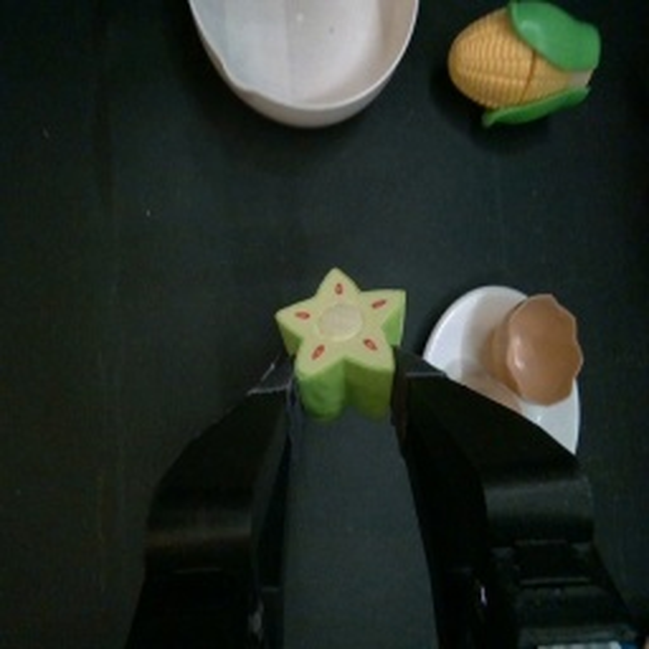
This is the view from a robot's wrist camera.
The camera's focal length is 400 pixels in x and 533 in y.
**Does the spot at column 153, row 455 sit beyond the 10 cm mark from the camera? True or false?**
true

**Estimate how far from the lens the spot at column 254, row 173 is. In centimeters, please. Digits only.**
22.2

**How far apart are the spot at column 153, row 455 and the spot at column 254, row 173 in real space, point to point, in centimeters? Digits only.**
12.3

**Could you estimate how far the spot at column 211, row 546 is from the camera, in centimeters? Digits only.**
7.0

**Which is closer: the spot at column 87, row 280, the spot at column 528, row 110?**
spot at column 87, row 280

